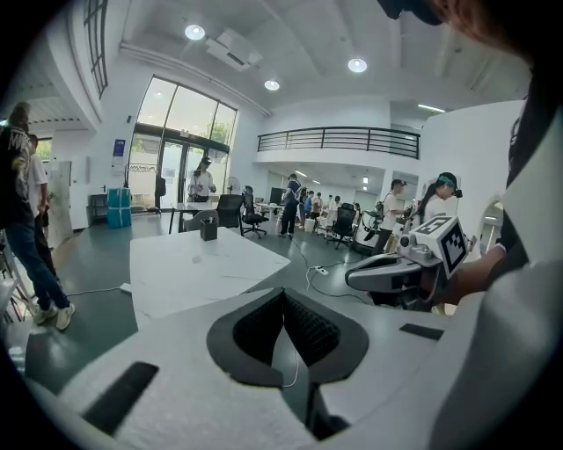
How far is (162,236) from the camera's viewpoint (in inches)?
27.30

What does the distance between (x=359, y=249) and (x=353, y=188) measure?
399.9 cm

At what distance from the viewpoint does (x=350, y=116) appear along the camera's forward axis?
137.44 inches

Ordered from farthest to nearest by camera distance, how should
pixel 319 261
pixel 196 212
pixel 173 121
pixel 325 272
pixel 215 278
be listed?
pixel 173 121, pixel 319 261, pixel 325 272, pixel 196 212, pixel 215 278

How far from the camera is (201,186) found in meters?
2.366

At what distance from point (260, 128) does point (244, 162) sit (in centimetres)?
193.4

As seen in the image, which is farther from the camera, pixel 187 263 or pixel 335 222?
pixel 335 222

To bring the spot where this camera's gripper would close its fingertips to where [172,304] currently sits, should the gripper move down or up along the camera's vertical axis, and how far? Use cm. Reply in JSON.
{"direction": "down", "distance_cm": 20.3}

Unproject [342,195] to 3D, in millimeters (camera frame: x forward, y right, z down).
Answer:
(6074, 3000, -1351)

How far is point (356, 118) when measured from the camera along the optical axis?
3399 mm

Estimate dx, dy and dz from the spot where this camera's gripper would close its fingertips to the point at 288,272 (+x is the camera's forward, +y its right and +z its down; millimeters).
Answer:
(1826, 97, 689)

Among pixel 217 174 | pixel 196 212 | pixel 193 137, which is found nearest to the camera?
pixel 196 212

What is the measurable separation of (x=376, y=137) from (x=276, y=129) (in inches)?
158.74

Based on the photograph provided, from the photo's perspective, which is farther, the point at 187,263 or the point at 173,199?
the point at 173,199

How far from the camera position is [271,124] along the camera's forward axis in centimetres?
529.9

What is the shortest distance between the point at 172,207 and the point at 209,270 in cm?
173.3

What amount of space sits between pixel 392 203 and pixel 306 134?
411.6cm

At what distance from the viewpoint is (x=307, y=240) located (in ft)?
11.326

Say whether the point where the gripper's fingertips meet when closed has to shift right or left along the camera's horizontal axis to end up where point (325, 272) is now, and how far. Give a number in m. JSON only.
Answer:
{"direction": "right", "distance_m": 0.700}

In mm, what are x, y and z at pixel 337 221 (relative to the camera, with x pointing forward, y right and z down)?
(3425, 1517, -57)

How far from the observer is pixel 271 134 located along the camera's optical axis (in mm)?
5289

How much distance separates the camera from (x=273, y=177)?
696.4 cm

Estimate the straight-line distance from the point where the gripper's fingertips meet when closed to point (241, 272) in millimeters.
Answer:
512

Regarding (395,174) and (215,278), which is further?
(395,174)

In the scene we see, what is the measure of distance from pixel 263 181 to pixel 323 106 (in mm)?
4293

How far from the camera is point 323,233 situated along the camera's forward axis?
4.229 m

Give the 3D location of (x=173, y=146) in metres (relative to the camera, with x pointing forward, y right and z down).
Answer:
(3.332, -3.574, -2.565)
